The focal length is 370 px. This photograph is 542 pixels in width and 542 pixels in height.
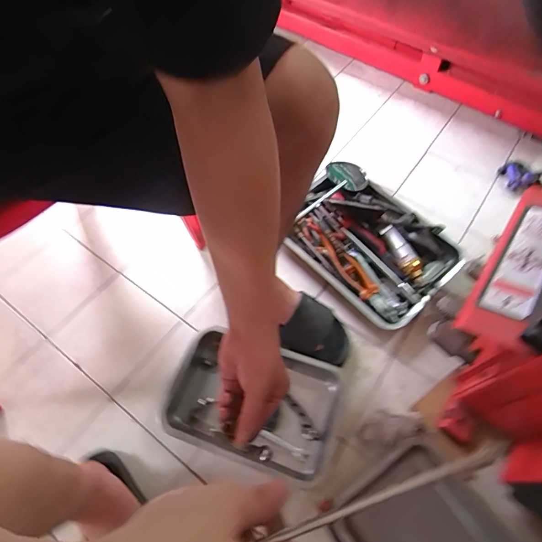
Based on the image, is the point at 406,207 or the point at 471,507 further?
the point at 406,207

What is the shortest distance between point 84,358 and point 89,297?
0.15 meters

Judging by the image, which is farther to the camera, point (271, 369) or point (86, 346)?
point (86, 346)

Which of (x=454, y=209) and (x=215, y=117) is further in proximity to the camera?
(x=454, y=209)

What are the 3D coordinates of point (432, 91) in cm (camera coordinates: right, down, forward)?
(53.0, -59.0, 120.1)

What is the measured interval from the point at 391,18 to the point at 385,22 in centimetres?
2.2

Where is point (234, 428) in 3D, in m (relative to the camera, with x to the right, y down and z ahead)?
(-0.038, 0.165, 0.382)

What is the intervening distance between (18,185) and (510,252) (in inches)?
27.17

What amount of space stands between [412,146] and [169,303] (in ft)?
3.14

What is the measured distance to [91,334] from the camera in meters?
0.78

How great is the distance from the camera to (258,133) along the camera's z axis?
12.08 inches

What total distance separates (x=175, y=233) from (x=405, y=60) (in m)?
0.96

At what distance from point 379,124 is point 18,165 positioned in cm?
115.8

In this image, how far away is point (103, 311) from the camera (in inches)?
31.79

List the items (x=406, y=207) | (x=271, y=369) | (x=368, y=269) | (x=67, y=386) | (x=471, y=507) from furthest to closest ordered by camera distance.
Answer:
(x=406, y=207) → (x=368, y=269) → (x=67, y=386) → (x=471, y=507) → (x=271, y=369)

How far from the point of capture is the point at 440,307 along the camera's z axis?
0.75 m

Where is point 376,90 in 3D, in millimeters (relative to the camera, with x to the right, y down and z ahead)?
(344, -591, 1194)

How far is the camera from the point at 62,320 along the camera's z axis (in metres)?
0.79

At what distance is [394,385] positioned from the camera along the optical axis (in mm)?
733

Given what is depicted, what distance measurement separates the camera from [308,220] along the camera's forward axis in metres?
0.88

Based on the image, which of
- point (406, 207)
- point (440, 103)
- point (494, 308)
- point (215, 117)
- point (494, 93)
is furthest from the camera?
point (440, 103)

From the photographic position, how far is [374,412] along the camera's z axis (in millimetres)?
668

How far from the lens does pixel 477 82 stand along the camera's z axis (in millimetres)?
1079
